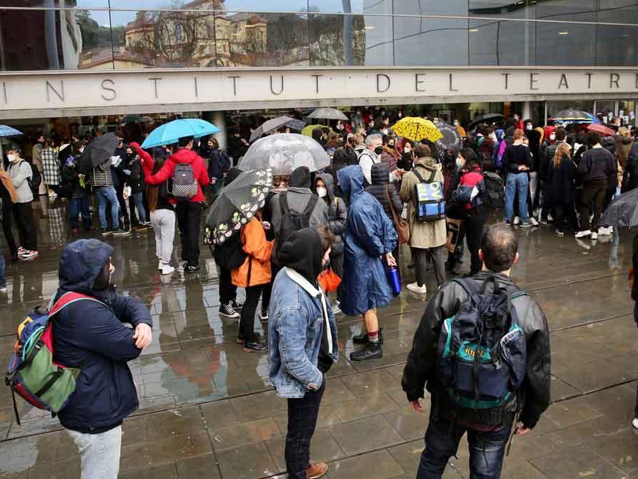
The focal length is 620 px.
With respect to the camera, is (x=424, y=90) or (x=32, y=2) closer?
(x=32, y=2)

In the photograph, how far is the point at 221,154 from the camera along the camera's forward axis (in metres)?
14.2

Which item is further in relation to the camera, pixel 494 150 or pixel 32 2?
pixel 32 2

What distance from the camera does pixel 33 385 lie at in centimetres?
297

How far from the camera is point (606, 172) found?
32.9 ft

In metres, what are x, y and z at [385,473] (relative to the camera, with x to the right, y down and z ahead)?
(0.44, 1.53, 4.05)

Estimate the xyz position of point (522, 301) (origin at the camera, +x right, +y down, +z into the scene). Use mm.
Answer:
(949, 292, 2897)

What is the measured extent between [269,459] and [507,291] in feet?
7.29

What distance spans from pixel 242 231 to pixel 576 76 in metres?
18.5

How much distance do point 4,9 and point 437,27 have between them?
11.8m

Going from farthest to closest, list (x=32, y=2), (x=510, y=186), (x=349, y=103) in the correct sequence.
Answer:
(x=349, y=103), (x=32, y=2), (x=510, y=186)

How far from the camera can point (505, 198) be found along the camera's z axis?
11473 millimetres

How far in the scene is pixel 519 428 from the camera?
10.3 ft

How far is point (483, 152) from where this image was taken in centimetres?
1230

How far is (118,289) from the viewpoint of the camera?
840 cm

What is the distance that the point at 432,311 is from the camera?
2965mm

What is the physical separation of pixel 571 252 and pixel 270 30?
10.7m

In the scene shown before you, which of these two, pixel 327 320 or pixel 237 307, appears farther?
pixel 237 307

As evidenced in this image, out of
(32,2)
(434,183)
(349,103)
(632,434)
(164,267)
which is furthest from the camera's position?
(349,103)

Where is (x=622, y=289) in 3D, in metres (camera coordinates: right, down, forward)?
(3.78, 0.62, 7.70)

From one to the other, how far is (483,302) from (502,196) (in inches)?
257

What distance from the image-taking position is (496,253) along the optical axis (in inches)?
118

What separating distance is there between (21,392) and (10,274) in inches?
280
